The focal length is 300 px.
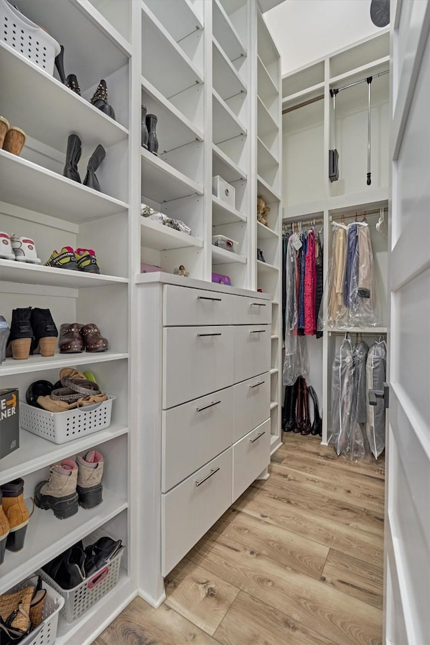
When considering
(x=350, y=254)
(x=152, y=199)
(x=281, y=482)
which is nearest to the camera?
(x=152, y=199)

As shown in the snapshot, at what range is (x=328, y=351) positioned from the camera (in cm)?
251

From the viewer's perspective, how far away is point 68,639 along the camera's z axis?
903 millimetres

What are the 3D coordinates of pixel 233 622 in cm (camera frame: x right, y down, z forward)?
(6, 103, 104)

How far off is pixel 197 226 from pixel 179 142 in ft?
1.50

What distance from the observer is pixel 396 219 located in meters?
0.74

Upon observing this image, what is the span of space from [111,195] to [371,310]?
200 cm

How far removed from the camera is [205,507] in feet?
4.32

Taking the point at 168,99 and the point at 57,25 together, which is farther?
the point at 168,99

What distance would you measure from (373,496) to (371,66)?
9.62 feet

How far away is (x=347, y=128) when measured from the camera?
8.59ft

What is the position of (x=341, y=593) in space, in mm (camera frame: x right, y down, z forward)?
(483, 1035, 1152)

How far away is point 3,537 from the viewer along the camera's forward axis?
81 centimetres

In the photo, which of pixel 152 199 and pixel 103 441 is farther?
pixel 152 199

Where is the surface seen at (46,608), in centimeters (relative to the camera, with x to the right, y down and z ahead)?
(-50, 85, 89)

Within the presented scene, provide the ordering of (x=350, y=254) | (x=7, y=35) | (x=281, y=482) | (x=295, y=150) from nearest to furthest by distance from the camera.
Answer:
(x=7, y=35), (x=281, y=482), (x=350, y=254), (x=295, y=150)

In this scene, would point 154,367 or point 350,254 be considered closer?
point 154,367

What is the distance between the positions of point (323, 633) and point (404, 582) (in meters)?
0.74

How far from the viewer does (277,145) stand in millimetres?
2408

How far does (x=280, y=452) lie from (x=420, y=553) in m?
2.04

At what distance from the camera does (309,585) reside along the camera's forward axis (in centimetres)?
118

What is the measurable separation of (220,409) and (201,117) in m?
1.45

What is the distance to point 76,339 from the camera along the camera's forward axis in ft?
3.67
